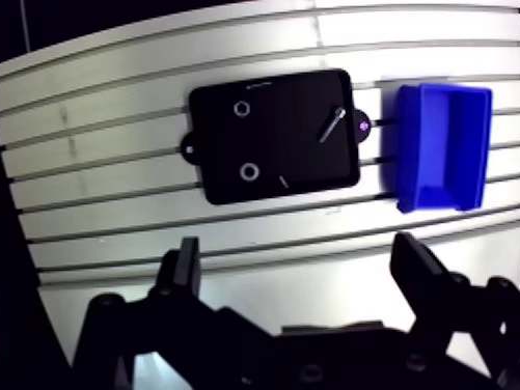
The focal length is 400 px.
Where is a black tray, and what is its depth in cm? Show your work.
Location: (293, 145)
Edges: (266, 77), (282, 195)
Size in pixels = √((282 − 266)² + (195 − 77)²) = 119 px
True size ≈ 15.0 cm
Distance = focal length × true size ÷ size in pixels = 400 × 15.0 ÷ 119 = 50.4 cm
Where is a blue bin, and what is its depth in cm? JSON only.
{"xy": [410, 156], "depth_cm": 44.7}
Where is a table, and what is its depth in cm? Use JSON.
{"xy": [101, 135], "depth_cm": 50.7}
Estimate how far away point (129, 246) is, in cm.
55.3
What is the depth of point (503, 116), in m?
0.463
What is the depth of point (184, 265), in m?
0.141
